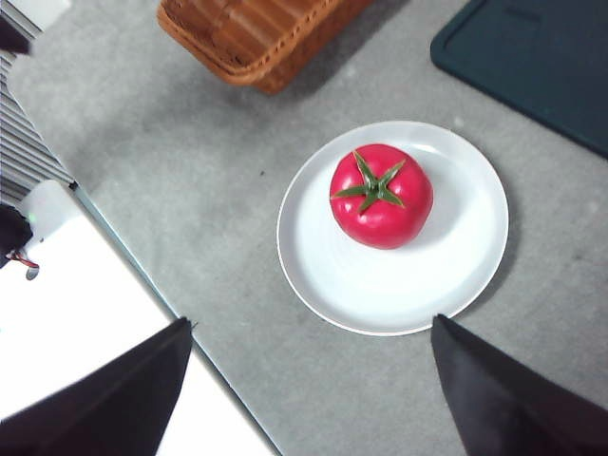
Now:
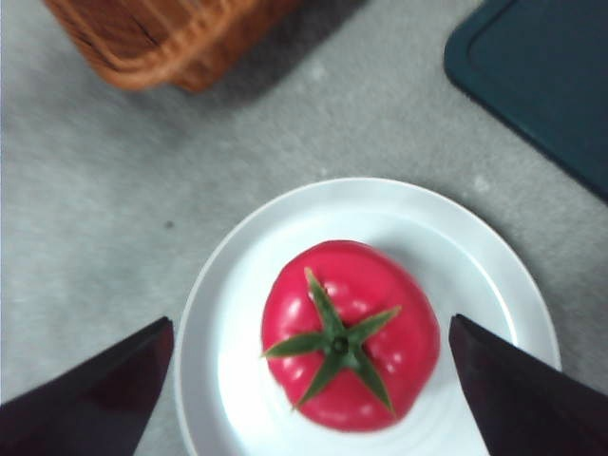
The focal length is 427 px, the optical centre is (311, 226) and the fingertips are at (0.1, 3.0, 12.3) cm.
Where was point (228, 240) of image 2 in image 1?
[304, 167]
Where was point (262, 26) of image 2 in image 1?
[314, 48]
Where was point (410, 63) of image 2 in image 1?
[410, 59]
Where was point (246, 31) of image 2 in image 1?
[305, 51]
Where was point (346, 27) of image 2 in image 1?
[367, 44]
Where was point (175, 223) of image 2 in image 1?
[265, 172]
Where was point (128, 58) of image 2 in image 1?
[241, 66]
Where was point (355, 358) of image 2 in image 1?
[383, 192]
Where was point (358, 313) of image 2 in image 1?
[384, 171]
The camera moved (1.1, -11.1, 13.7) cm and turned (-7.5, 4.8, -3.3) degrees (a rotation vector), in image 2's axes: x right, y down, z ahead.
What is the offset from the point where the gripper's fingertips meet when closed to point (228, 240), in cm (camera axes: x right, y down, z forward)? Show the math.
Match in image 1: (304, 167)
Lens distortion: small
Without the rotation = (304, 167) rotated by (7.5, -4.8, 3.3) degrees = (273, 107)
Parallax in y = 107 − 240 = -133 px
Pixels from centre = 107 − 226 = -119 px
Depth = (focal length × move down − pixels from centre × move ahead) ÷ parallax = (427 × (-11.1) − (-119) × 13.7) ÷ (-133) = (-4739.7 − (-1630.3)) ÷ (-133) = -3109.4 ÷ (-133) = 23.4 cm
Right of the camera = (x − centre x) × depth ÷ focal length = (228 − 311) × 23.4 ÷ 427 = -4.5 cm
Down from the camera = (y − centre y) × depth ÷ focal length = (240 − 226) × 23.4 ÷ 427 = 0.8 cm
Offset = (right, down, depth) − fingertips = (-4.5, 0.8, 23.4) − (0.1, 3.0, 12.3) = (-4.6, -2.2, 11.1) cm
Between the fingers? no
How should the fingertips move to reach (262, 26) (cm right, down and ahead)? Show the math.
Match in image 1: (314, 48)
Lens distortion: small
Without the rotation = (314, 48) rotated by (7.5, -4.8, 3.3) degrees = (290, -23)
Parallax in y = -23 − 26 = -49 px
Pixels from centre = -23 − 226 = -249 px
Depth = (focal length × move down − pixels from centre × move ahead) ÷ parallax = (427 × (-11.1) − (-249) × 13.7) ÷ (-49) = (-4739.7 − (-3411.3)) ÷ (-49) = -1328.4 ÷ (-49) = 27.1 cm
Right of the camera = (x − centre x) × depth ÷ focal length = (262 − 311) × 27.1 ÷ 427 = -3.1 cm
Down from the camera = (y − centre y) × depth ÷ focal length = (26 − 226) × 27.1 ÷ 427 = -12.7 cm
Offset = (right, down, depth) − fingertips = (-3.1, -12.7, 27.1) − (0.1, 3.0, 12.3) = (-3.2, -15.7, 14.8) cm
Between the fingers? no
